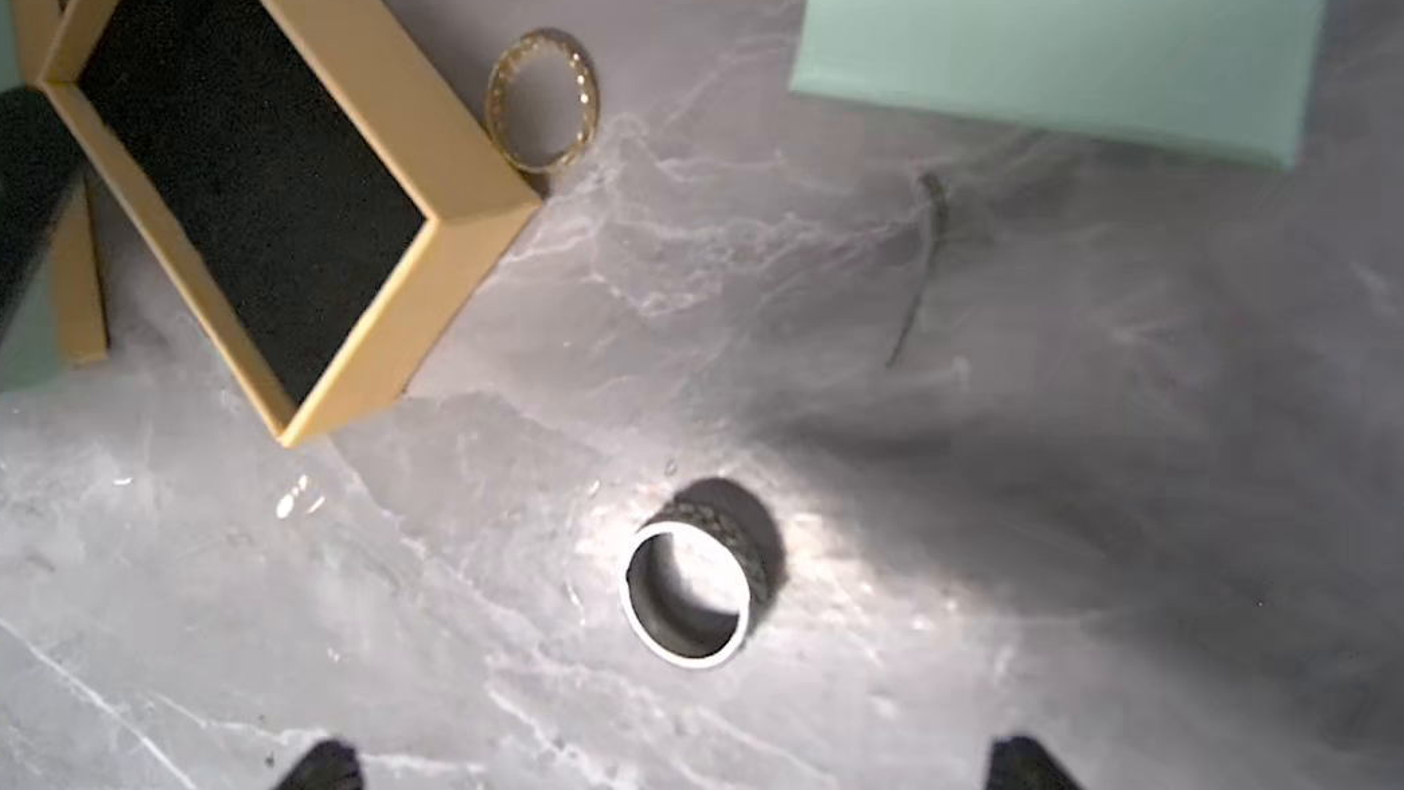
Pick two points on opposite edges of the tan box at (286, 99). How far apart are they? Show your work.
Physical size ≈ 5.4 cm
Opposite edges: (134, 220), (392, 17)
Size in the image = sqrt((392 - 134)^2 + (220 - 17)^2) = 328 px
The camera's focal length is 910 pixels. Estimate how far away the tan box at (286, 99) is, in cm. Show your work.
Distance from the camera = focal length * physical size / size in the image = 910 * 5.4 / 328 = 15.0 cm
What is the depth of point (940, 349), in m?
0.118
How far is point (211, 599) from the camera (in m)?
0.196
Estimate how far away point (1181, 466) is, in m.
0.107
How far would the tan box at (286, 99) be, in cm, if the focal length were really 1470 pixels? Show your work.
Distance from the camera = focal length * physical size / size in the image = 1470 * 5.4 / 328 = 24.2 cm
